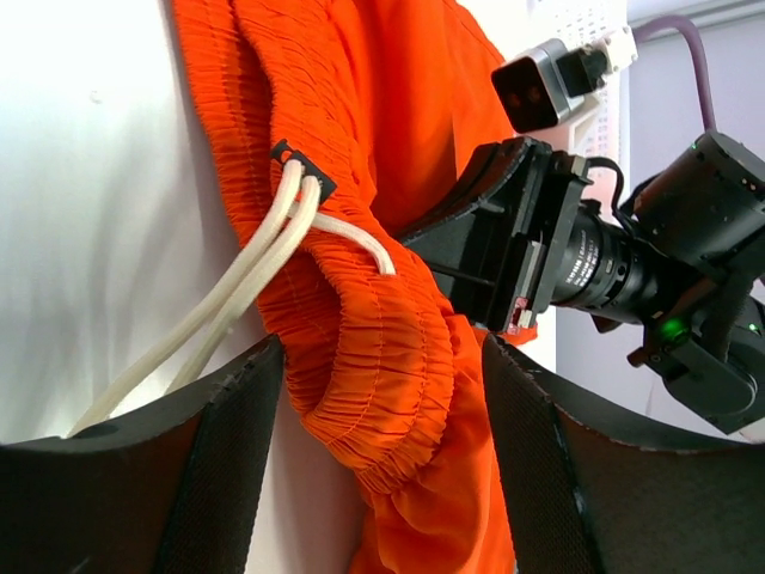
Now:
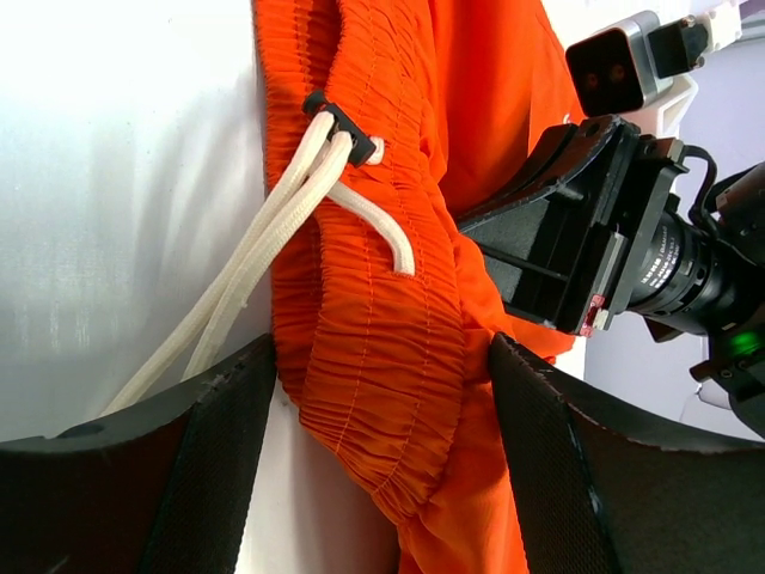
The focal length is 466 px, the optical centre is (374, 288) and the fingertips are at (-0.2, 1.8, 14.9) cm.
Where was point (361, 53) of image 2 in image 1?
[293, 105]
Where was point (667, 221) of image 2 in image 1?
[586, 225]
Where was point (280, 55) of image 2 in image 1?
[217, 116]
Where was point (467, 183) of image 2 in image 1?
[400, 203]
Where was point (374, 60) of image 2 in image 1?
[304, 109]
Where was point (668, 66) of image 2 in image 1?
[576, 87]
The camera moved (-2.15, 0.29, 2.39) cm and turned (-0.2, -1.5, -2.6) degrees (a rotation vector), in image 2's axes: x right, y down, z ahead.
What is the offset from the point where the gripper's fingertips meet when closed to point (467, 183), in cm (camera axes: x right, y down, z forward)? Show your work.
In image 1: (400, 203)
Lens distortion: small
Corrected for the turn = (400, 203) rotated by (0.2, 1.5, 2.6) degrees = (416, 203)
Shift in x = 416 - 467 = -51 px
Pixels from centre = 416 - 374 = 42 px
Depth = (focal length * move right - pixels from centre * move ahead) / shift = (466 * (-2.15) - 42 * 2.39) / (-51) = (-1001.9 - 100.38) / (-51) = -1102.28 / (-51) = 21.6 cm
Right of the camera = (x - centre x) * depth / focal length = (467 - 374) * 21.6 / 466 = 4.3 cm
Down from the camera = (y - centre y) * depth / focal length = (183 - 288) * 21.6 / 466 = -4.9 cm
Offset = (right, down, depth) - fingertips = (4.3, -4.9, 21.6) - (-0.2, 1.8, 14.9) = (4.5, -6.7, 6.7) cm
If I closed now, would that point be between the fingertips? no
